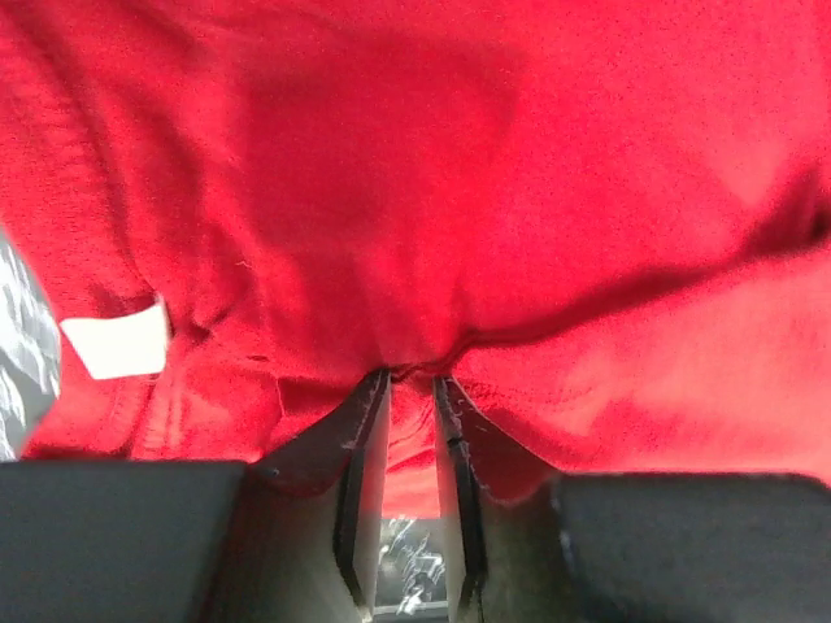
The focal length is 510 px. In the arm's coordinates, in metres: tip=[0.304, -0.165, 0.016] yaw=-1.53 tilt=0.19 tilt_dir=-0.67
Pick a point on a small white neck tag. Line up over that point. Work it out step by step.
Small white neck tag: at (117, 347)
Where the gripper would land: (411, 381)
Error right in the picture: about -0.075 m
Error up in the picture: about 0.021 m
Picture right, in the arm's axes = (cos(yaw), sin(yaw)) = (cos(-1.53), sin(-1.53)) = (0.041, -0.999)
Picture up, in the arm's axes = (-sin(yaw), cos(yaw)) = (0.999, 0.041)
Move = error right * picture right + error up * picture up = -0.075 * (0.041, -0.999) + 0.021 * (0.999, 0.041) = (0.018, 0.076) m
Target = tip + move = (0.304, -0.165) + (0.018, 0.076) = (0.322, -0.089) m
Length of the move = sqrt(0.018^2 + 0.076^2) = 0.078 m
Already lined up (within 0.02 m)? 0.078 >= 0.02, so no
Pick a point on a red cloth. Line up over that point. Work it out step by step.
Red cloth: at (558, 204)
Where the gripper would land: (411, 381)
Error right in the picture: about 0.037 m
Error up in the picture: about 0.053 m
Picture right, in the arm's axes = (cos(yaw), sin(yaw)) = (cos(-1.53), sin(-1.53)) = (0.041, -0.999)
Picture up, in the arm's axes = (-sin(yaw), cos(yaw)) = (0.999, 0.041)
Move = error right * picture right + error up * picture up = 0.037 * (0.041, -0.999) + 0.053 * (0.999, 0.041) = (0.054, -0.035) m
Target = tip + move = (0.304, -0.165) + (0.054, -0.035) = (0.358, -0.200) m
Length of the move = sqrt(0.054^2 + (-0.035)^2) = 0.064 m
Already lined up (within 0.02 m)? 0.064 >= 0.02, so no
